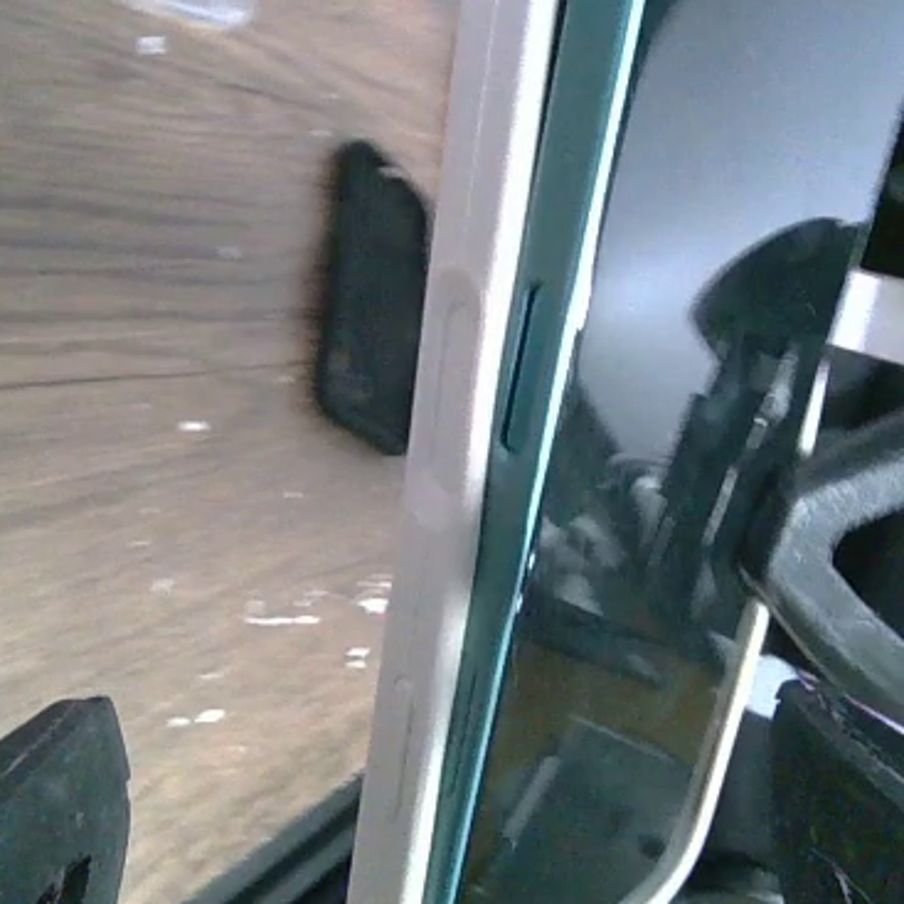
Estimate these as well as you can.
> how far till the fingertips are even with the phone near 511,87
around 1in
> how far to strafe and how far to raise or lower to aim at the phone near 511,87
right 0in and up 2in
